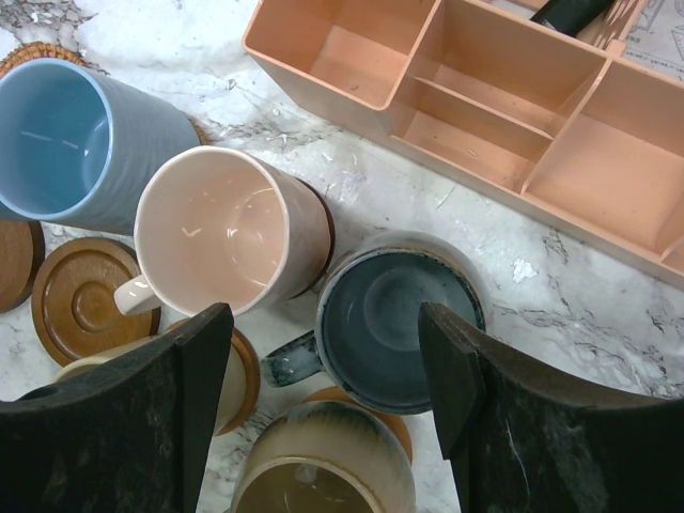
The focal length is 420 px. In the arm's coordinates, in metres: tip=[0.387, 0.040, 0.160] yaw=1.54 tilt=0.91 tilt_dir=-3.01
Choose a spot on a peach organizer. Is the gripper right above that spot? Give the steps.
Peach organizer: at (528, 112)
Where the gripper would land: (361, 292)
Gap right in the picture: about 0.100 m
Gap up in the picture: about 0.109 m
Picture right, in the arm's axes = (cos(yaw), sin(yaw)) = (cos(1.54), sin(1.54)) = (0.031, 1.000)
Picture up, in the arm's axes = (-sin(yaw), cos(yaw)) = (-1.000, 0.031)
Move = gap right * picture right + gap up * picture up = 0.100 * (0.031, 1.000) + 0.109 * (-1.000, 0.031) = (-0.106, 0.103) m
Target = tip + move = (0.387, 0.040) + (-0.106, 0.103) = (0.281, 0.143) m
Length of the move = sqrt((-0.106)^2 + 0.103^2) = 0.148 m
Lined up (within 0.02 m)? 0.148 >= 0.02, so no
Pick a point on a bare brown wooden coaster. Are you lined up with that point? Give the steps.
Bare brown wooden coaster: at (79, 323)
Where the gripper would land: (361, 292)
Gap right in the picture: about -0.232 m
Gap up in the picture: about -0.030 m
Picture right, in the arm's axes = (cos(yaw), sin(yaw)) = (cos(1.54), sin(1.54)) = (0.031, 1.000)
Picture up, in the arm's axes = (-sin(yaw), cos(yaw)) = (-1.000, 0.031)
Move = gap right * picture right + gap up * picture up = -0.232 * (0.031, 1.000) + (-0.030) * (-1.000, 0.031) = (0.023, -0.233) m
Target = tip + move = (0.387, 0.040) + (0.023, -0.233) = (0.410, -0.193) m
Length of the move = sqrt(0.023^2 + (-0.233)^2) = 0.234 m
Lined up (within 0.02 m)? 0.234 >= 0.02, so no
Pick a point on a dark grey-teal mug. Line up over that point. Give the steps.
Dark grey-teal mug: at (383, 363)
Where the gripper would land: (361, 292)
Gap right in the picture: about 0.013 m
Gap up in the picture: about -0.038 m
Picture right, in the arm's axes = (cos(yaw), sin(yaw)) = (cos(1.54), sin(1.54)) = (0.031, 1.000)
Picture up, in the arm's axes = (-sin(yaw), cos(yaw)) = (-1.000, 0.031)
Move = gap right * picture right + gap up * picture up = 0.013 * (0.031, 1.000) + (-0.038) * (-1.000, 0.031) = (0.038, 0.012) m
Target = tip + move = (0.387, 0.040) + (0.038, 0.012) = (0.425, 0.052) m
Length of the move = sqrt(0.038^2 + 0.012^2) = 0.040 m
Lined up before the move (within 0.02 m)? 0.040 >= 0.02, so no
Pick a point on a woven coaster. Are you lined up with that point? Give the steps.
Woven coaster: at (34, 50)
Where the gripper would land: (361, 292)
Gap right in the picture: about -0.271 m
Gap up in the picture: about 0.188 m
Picture right, in the arm's axes = (cos(yaw), sin(yaw)) = (cos(1.54), sin(1.54)) = (0.031, 1.000)
Picture up, in the arm's axes = (-sin(yaw), cos(yaw)) = (-1.000, 0.031)
Move = gap right * picture right + gap up * picture up = -0.271 * (0.031, 1.000) + 0.188 * (-1.000, 0.031) = (-0.196, -0.265) m
Target = tip + move = (0.387, 0.040) + (-0.196, -0.265) = (0.191, -0.225) m
Length of the move = sqrt((-0.196)^2 + (-0.265)^2) = 0.330 m
Lined up (within 0.02 m)? 0.330 >= 0.02, so no
